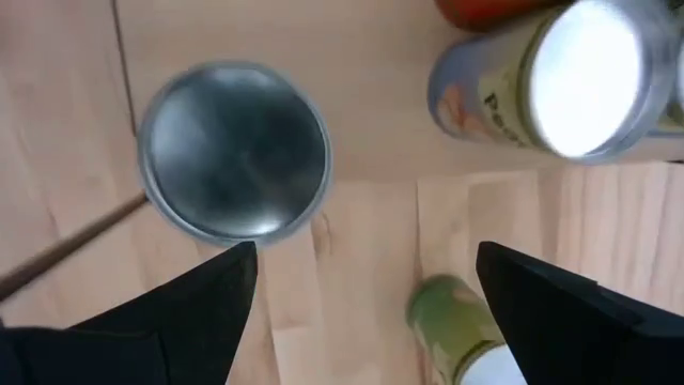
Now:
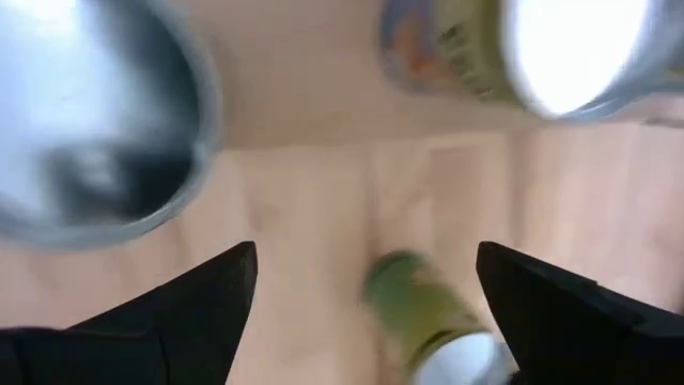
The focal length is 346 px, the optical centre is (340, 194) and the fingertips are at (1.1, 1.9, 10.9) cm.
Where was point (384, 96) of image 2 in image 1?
[434, 142]
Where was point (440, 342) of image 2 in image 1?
[476, 354]
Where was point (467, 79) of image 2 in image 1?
[502, 130]
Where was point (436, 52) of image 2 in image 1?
[477, 112]
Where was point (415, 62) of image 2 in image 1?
[459, 118]
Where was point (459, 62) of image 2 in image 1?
[495, 119]
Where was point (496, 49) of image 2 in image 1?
[523, 111]
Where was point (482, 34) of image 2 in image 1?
[512, 101]
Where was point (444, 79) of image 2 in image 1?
[483, 130]
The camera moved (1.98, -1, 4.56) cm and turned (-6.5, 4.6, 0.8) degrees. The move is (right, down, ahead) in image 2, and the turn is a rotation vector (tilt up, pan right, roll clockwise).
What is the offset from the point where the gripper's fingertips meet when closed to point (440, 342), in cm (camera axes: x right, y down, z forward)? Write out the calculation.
Same point in image 1: (476, 354)
Lens distortion: small
Without the rotation = (476, 354) rotated by (6.5, -4.6, -0.8) degrees = (442, 303)
Disparity in y = 303 − 342 = -39 px
Pixels from centre = 303 − 194 = 109 px
Depth = (focal length × move down − pixels from centre × move ahead) ÷ disparity = (346 × (-1) − 109 × 4.56) ÷ (-39) = (-346 − 497.04) ÷ (-39) = -843.04 ÷ (-39) = 21.6 cm
Right of the camera = (x − centre x) × depth ÷ focal length = (440 − 340) × 21.6 ÷ 346 = 6.2 cm
Down from the camera = (y − centre y) × depth ÷ focal length = (342 − 194) × 21.6 ÷ 346 = 9.2 cm
Offset = (right, down, depth) − fingertips = (6.2, 9.2, 21.6) − (1.1, 1.9, 10.9) = (5.1, 7.3, 10.7) cm
Between the fingers? no
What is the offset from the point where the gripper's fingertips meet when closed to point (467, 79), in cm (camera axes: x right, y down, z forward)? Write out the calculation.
Same point in image 1: (502, 130)
Lens distortion: small
Without the rotation = (502, 130) rotated by (6.5, -4.6, -0.8) degrees = (472, 89)
Disparity in y = 89 − 79 = 10 px
Pixels from centre = 89 − 194 = -105 px
Depth = (focal length × move down − pixels from centre × move ahead) ÷ disparity = (346 × (-1) − (-105) × 4.56) ÷ 10 = (-346 − (-478.8)) ÷ 10 = 132.8 ÷ 10 = 13.3 cm
Right of the camera = (x − centre x) × depth ÷ focal length = (467 − 340) × 13.3 ÷ 346 = 4.9 cm
Down from the camera = (y − centre y) × depth ÷ focal length = (79 − 194) × 13.3 ÷ 346 = -4.4 cm
Offset = (right, down, depth) − fingertips = (4.9, -4.4, 13.3) − (1.1, 1.9, 10.9) = (3.8, -6.3, 2.4) cm
Between the fingers? no
